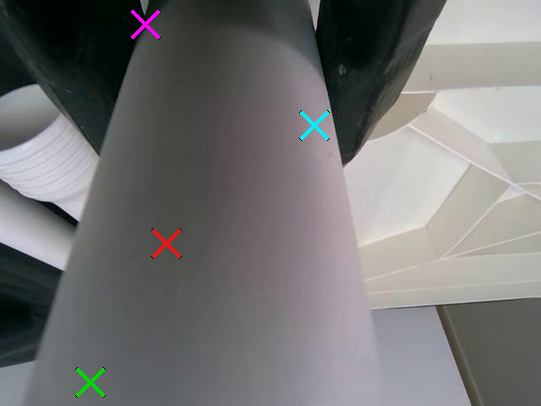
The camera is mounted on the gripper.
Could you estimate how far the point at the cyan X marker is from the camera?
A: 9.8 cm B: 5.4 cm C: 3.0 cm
B
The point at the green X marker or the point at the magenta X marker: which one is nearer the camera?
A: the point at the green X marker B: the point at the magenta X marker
A
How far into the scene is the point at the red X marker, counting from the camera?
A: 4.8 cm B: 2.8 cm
A
